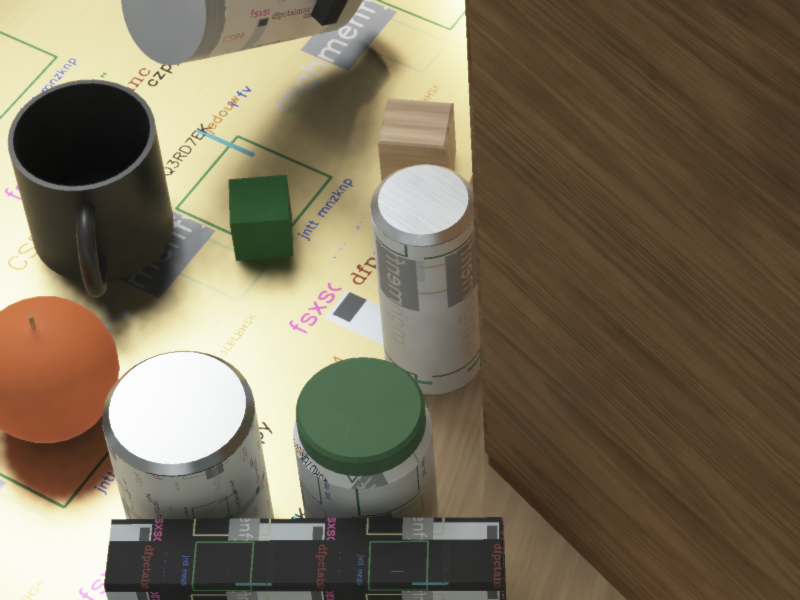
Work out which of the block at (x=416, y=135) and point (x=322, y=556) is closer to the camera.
Point (x=322, y=556).

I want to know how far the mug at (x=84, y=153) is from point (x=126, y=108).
0.05 meters.

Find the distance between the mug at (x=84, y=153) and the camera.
1.42 meters.

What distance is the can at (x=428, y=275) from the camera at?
1.25 meters.

